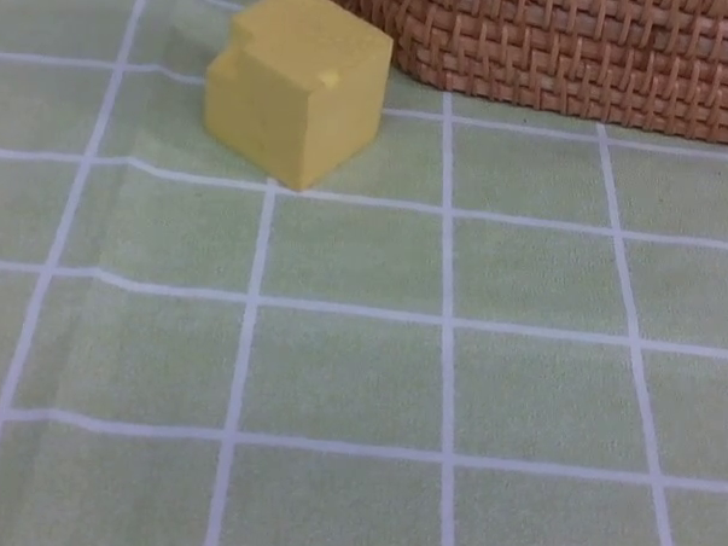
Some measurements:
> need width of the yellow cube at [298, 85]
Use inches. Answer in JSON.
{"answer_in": 2.0}
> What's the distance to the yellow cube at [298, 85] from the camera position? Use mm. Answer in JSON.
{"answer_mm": 279}
